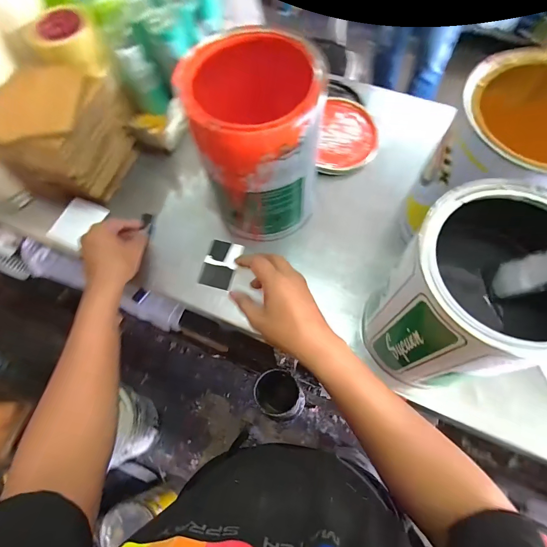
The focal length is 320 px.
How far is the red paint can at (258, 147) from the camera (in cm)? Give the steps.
Edges: (251, 26), (251, 239)
Physical size ≈ 28.8 cm
Apparent size = 239 − 26 = 213 px
Distance = focal length × physical size ÷ apparent size = 320 × 28.8 ÷ 213 = 43.3 cm
